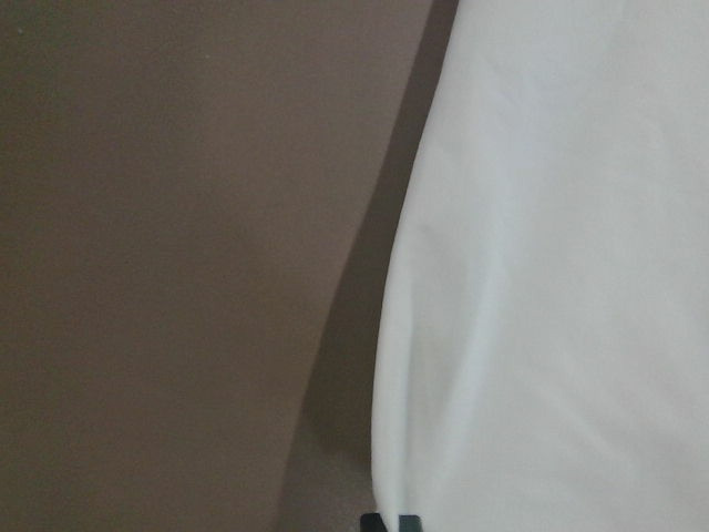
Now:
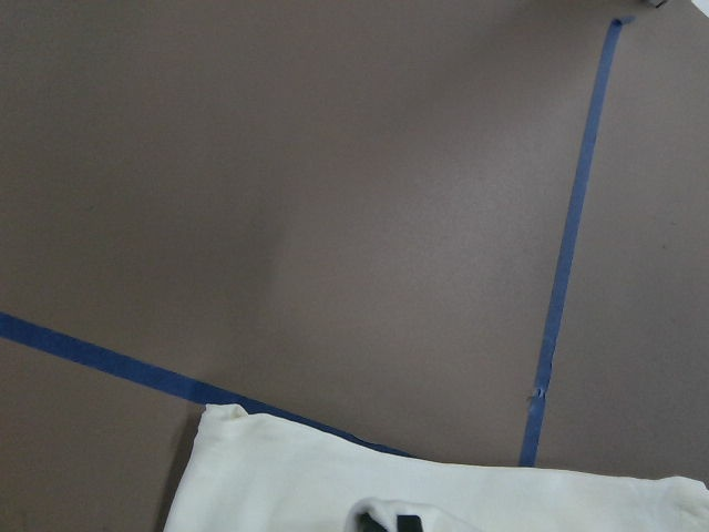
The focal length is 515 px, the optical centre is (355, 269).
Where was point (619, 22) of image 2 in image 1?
out of view
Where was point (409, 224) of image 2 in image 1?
out of view
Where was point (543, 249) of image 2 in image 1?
out of view
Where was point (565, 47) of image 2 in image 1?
out of view
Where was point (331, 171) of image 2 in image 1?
out of view
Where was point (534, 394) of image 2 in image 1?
out of view
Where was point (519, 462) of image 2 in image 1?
out of view
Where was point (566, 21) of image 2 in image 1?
out of view
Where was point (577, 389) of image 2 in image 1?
out of view
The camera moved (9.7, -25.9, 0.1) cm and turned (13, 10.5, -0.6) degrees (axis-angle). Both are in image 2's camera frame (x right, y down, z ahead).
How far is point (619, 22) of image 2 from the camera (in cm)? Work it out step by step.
Same point in image 1: out of view, so can't triangulate
Depth by eye ≈ 38.8 cm
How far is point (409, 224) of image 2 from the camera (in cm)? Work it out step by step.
Same point in image 1: out of view, so can't triangulate
Depth by eye ≈ 30.1 cm
